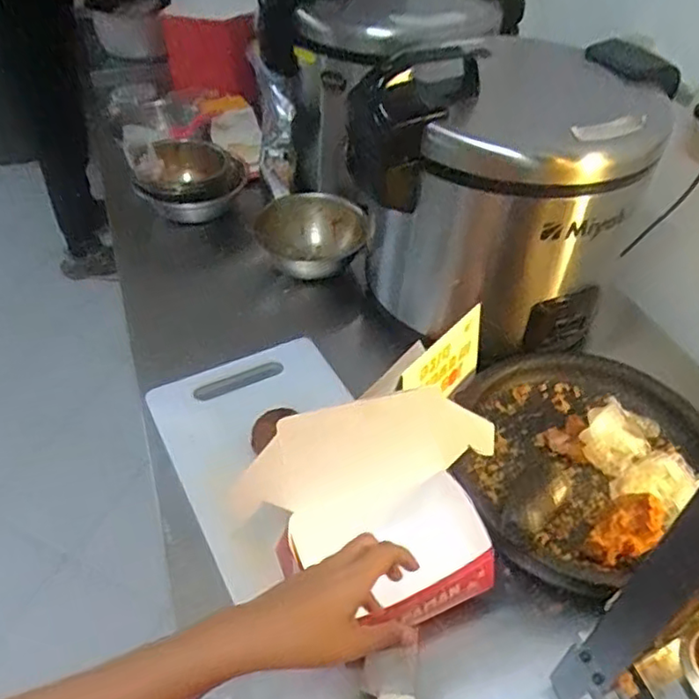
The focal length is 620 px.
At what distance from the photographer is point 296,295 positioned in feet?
3.513

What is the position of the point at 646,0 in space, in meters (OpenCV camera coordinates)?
(0.481, -0.565, 0.985)

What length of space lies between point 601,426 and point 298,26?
76.9 cm

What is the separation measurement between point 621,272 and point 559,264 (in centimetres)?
42.5

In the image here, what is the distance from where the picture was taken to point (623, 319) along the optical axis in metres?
1.146

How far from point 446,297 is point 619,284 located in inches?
16.97

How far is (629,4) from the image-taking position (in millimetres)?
1011

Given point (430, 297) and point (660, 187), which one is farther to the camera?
point (660, 187)

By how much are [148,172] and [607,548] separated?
97.4 centimetres

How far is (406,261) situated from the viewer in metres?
0.870

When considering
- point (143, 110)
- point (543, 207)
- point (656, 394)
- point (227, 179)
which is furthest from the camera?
point (143, 110)

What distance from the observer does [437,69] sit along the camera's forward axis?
68.2cm

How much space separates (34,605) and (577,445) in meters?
1.390

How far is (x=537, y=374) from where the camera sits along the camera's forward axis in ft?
2.657

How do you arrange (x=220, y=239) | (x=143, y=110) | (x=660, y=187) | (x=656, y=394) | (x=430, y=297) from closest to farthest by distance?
1. (x=656, y=394)
2. (x=430, y=297)
3. (x=660, y=187)
4. (x=220, y=239)
5. (x=143, y=110)

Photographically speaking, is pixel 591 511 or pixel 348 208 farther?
pixel 348 208

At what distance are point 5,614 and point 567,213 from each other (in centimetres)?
155.1

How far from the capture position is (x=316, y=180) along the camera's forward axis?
1.113 m

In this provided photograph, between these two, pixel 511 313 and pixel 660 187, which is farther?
pixel 660 187

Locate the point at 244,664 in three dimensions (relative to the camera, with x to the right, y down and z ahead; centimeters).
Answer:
(-6.7, 20.1, 40.3)

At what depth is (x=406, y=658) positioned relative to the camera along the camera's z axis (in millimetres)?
594

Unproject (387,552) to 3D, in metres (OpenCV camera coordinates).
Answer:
(0.029, 0.153, 0.472)

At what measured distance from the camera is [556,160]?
660 mm
